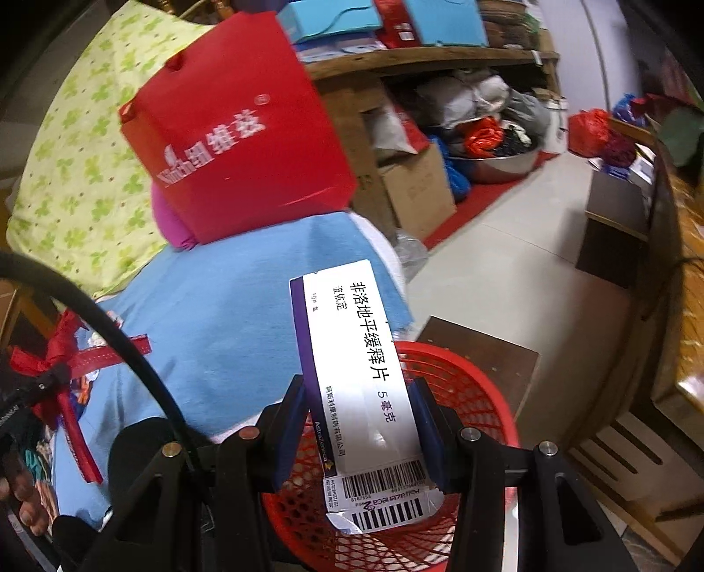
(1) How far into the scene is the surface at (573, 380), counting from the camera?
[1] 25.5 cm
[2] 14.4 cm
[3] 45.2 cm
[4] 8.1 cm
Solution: 3
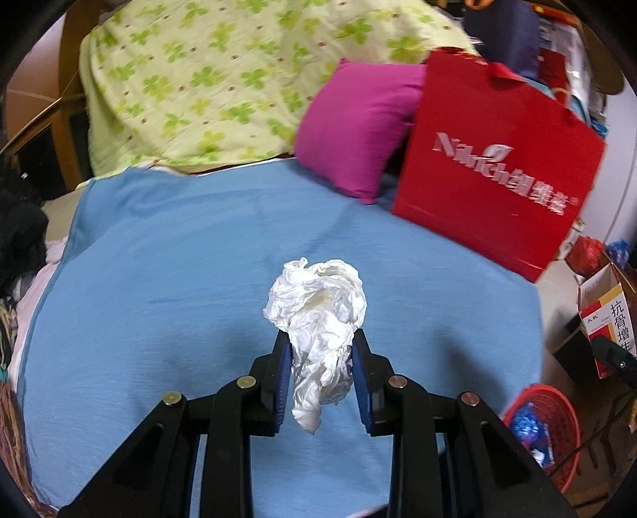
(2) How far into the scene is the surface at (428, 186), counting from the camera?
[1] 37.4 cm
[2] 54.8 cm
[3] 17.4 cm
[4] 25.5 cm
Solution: 1
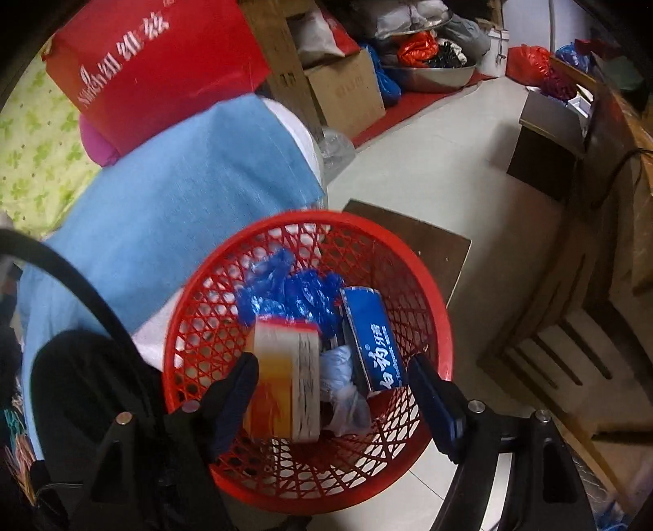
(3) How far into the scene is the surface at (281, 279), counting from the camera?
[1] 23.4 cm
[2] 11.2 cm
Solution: 1
